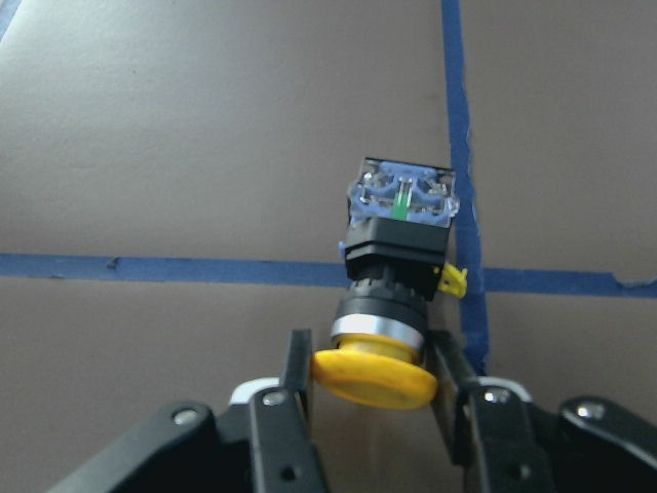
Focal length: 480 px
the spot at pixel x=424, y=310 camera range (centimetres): 15
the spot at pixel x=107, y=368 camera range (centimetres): 17
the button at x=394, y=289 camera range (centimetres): 15
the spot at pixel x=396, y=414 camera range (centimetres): 16
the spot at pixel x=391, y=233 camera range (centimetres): 15
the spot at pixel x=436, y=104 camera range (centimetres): 22
